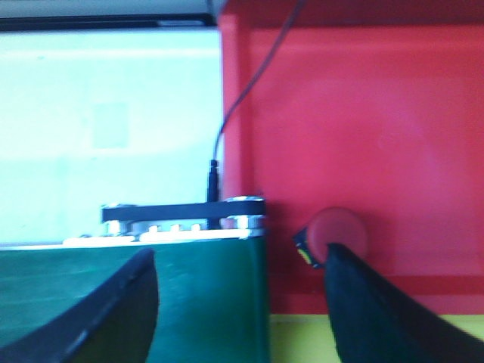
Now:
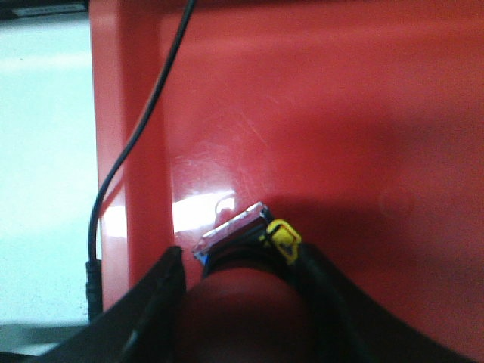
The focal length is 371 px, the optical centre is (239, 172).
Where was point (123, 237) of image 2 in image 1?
[236, 143]
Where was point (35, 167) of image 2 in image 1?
[169, 114]
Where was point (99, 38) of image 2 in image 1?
[225, 36]
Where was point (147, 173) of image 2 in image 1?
[245, 114]
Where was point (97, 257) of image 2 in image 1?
[217, 158]
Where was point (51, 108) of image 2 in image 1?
[180, 79]
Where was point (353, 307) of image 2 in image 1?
on the gripper
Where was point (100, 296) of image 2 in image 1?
[216, 182]
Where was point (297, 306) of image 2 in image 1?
on the gripper
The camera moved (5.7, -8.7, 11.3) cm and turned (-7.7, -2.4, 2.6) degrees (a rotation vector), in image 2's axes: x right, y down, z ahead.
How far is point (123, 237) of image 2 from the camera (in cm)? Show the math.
Match in image 1: (236, 143)
Lens distortion: small
Without the rotation = (236, 143) rotated by (7.7, 2.4, -2.6) degrees = (249, 92)
Disparity in y = 92 - 237 = -145 px
Pixels from centre = 92 - 172 = -80 px
Depth = (focal length · move down - pixels from centre · move ahead) / disparity = (371 · (-8.7) - (-80) · 11.3) / (-145) = (-3227.7 - (-904)) / (-145) = -2323.7 / (-145) = 16.0 cm
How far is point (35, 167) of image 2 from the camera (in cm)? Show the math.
Match in image 1: (169, 114)
Lens distortion: small
Without the rotation = (169, 114) rotated by (7.7, 2.4, -2.6) degrees = (179, 65)
Disparity in x = 179 - 35 = 144 px
Pixels from centre = 179 - 239 = -60 px
Depth = (focal length · move right - pixels from centre · move ahead) / disparity = (371 · 5.7 - (-60) · 11.3) / 144 = (2114.7 - (-678)) / 144 = 2792.7 / 144 = 19.4 cm
